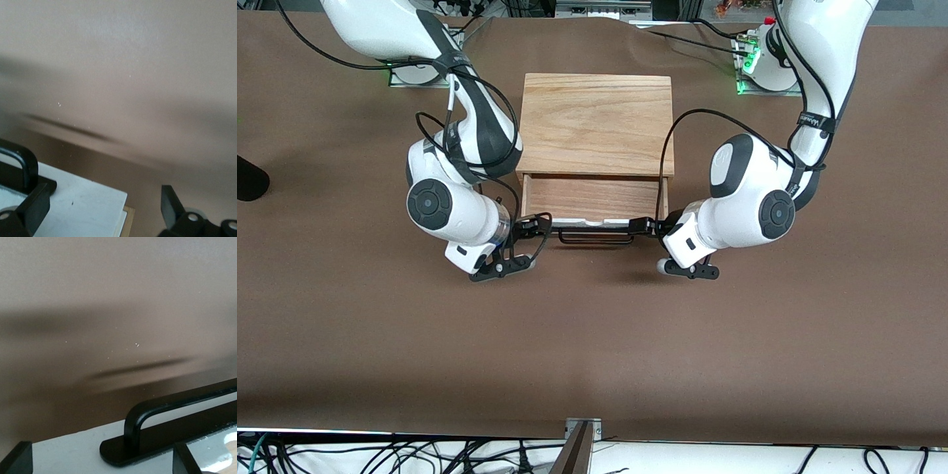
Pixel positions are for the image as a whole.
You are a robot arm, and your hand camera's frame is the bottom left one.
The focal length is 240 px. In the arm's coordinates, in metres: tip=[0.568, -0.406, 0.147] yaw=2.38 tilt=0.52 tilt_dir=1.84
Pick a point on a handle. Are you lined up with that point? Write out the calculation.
Handle: at (197, 410)
Going straight down, the gripper lands at: (53, 369)
Offset right in the image ≈ 0.106 m
Offset up in the image ≈ -0.015 m
Image right, in the arm's axes = (cos(yaw), sin(yaw)) = (cos(2.38), sin(2.38)) = (-0.724, 0.690)
Image up, in the arm's axes = (-sin(yaw), cos(yaw)) = (-0.690, -0.724)
Move = offset right × image right + offset up × image up = 0.106 × (-0.724, 0.690) + (-0.015) × (-0.690, -0.724) = (-0.066, 0.084) m
Goal = tip + move = (0.568, -0.406) + (-0.066, 0.084) = (0.502, -0.322) m
Distance to move = √((-0.066)² + 0.084²) = 0.107 m
Lined up (within 0.02 m)? 0.107 ≥ 0.02, so no
